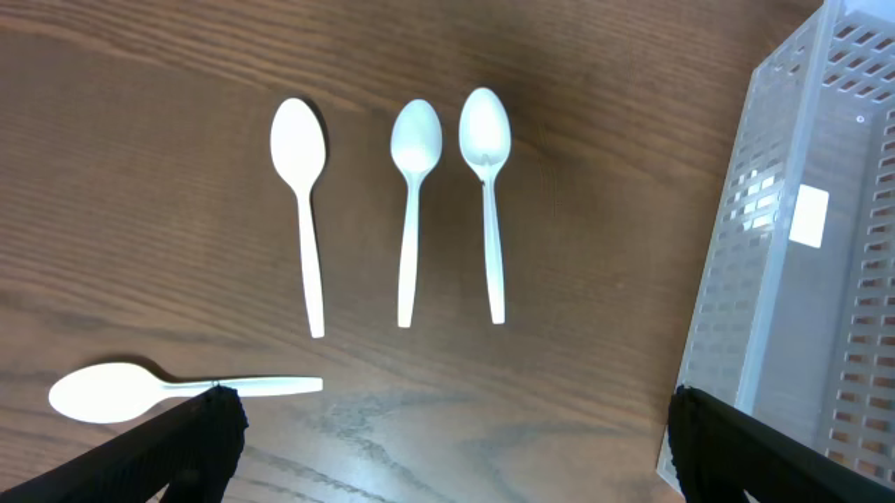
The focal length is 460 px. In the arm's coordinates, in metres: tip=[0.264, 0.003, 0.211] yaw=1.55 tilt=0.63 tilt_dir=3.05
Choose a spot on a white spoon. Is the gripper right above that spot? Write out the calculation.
White spoon: pixel (106, 391)
Spot straight below the gripper: (431, 355)
Error right in the image ≈ -0.215 m
Error up in the image ≈ -0.026 m
Image right, in the arm's axes = (cos(yaw), sin(yaw)) = (cos(1.55), sin(1.55)) = (0.021, 1.000)
Image up, in the arm's axes = (-sin(yaw), cos(yaw)) = (-1.000, 0.021)
Move = error right × image right + error up × image up = -0.215 × (0.021, 1.000) + (-0.026) × (-1.000, 0.021) = (0.021, -0.216) m
Goal = tip + move = (0.264, 0.003) + (0.021, -0.216) = (0.285, -0.213) m
Length of the move = √(0.021² + (-0.216)²) = 0.217 m
Lined up (within 0.02 m)? 0.217 ≥ 0.02, so no
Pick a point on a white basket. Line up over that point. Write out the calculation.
White basket: pixel (790, 340)
Spot straight below the gripper: (431, 355)
Error right in the image ≈ 0.258 m
Error up in the image ≈ 0.012 m
Image right, in the arm's axes = (cos(yaw), sin(yaw)) = (cos(1.55), sin(1.55)) = (0.021, 1.000)
Image up, in the arm's axes = (-sin(yaw), cos(yaw)) = (-1.000, 0.021)
Move = error right × image right + error up × image up = 0.258 × (0.021, 1.000) + 0.012 × (-1.000, 0.021) = (-0.007, 0.258) m
Goal = tip + move = (0.264, 0.003) + (-0.007, 0.258) = (0.257, 0.261) m
Length of the move = √((-0.007)² + 0.258²) = 0.258 m
Lined up to begin with (within 0.02 m)? 0.258 ≥ 0.02, so no
